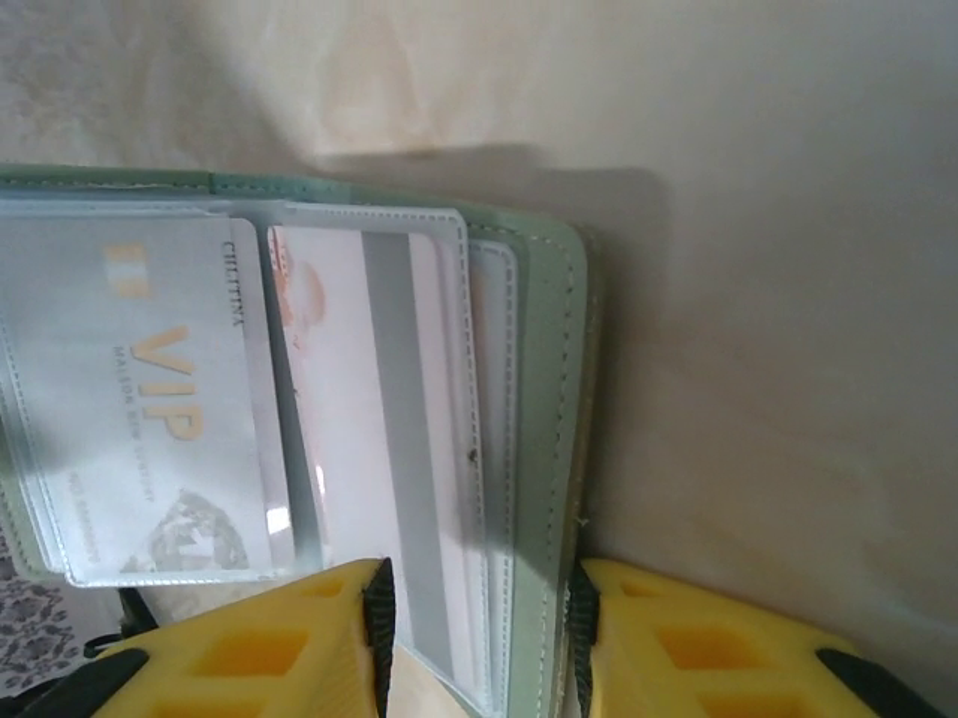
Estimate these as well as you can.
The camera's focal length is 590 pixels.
If the VIP card @ <150, 404> and the striped card @ <382, 449> got mixed up and traded places, where would the VIP card @ <150, 404> sit relative to the striped card @ <382, 449> afterward, right or left? -> right
Split the photo with one vertical cut so the VIP card @ <150, 404> and the striped card @ <382, 449> land in different parts: is the striped card @ <382, 449> in the left or right part? -> right
